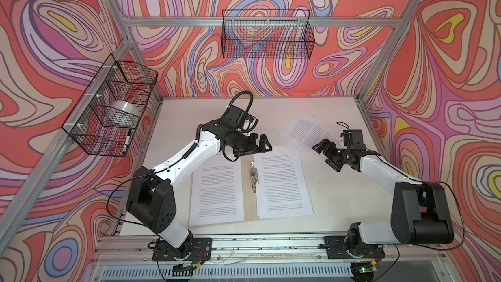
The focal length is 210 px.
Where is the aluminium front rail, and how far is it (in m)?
(330, 258), 0.732 m
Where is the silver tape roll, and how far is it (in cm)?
(121, 113), 71.1 cm
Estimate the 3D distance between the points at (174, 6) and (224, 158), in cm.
67.7
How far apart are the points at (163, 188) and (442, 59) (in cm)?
97.2
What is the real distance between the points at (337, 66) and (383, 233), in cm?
83.5
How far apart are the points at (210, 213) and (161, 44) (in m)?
0.794
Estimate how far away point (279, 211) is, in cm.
83.4
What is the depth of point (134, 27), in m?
0.938
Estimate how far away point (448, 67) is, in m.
0.717
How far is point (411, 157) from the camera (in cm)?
89.2
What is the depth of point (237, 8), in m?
0.904
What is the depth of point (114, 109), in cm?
69.6
